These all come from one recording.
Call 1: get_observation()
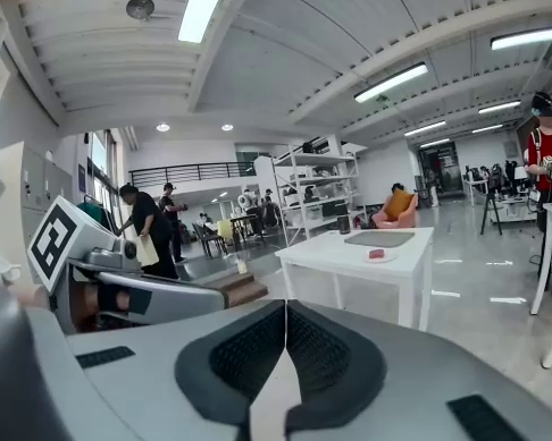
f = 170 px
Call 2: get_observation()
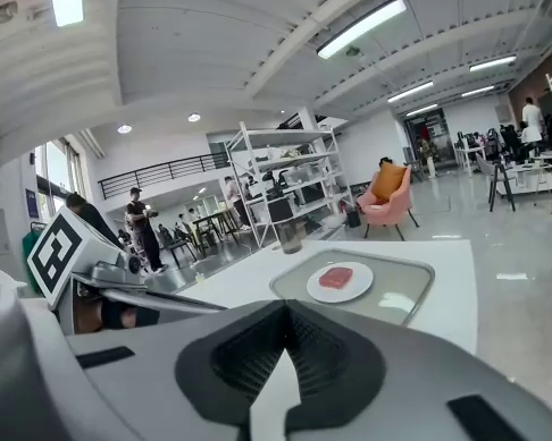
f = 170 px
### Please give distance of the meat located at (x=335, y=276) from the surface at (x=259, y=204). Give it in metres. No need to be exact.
Approx. 2.2 m

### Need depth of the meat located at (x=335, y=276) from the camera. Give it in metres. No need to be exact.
Approx. 0.4 m

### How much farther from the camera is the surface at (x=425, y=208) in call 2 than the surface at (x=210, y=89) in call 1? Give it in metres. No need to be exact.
0.3 m

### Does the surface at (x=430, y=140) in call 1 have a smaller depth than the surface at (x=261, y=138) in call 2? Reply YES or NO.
NO

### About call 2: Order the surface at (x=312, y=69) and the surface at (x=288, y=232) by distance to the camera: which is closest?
The surface at (x=288, y=232)

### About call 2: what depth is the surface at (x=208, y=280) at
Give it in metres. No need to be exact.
Approx. 0.7 m

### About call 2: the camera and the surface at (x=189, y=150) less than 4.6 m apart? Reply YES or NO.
NO

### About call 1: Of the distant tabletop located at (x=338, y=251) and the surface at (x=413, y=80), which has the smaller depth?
The distant tabletop located at (x=338, y=251)

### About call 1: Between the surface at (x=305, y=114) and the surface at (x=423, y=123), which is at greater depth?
The surface at (x=423, y=123)

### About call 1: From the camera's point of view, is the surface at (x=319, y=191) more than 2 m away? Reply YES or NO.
YES

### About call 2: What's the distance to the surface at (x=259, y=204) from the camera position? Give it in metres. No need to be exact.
Approx. 2.5 m

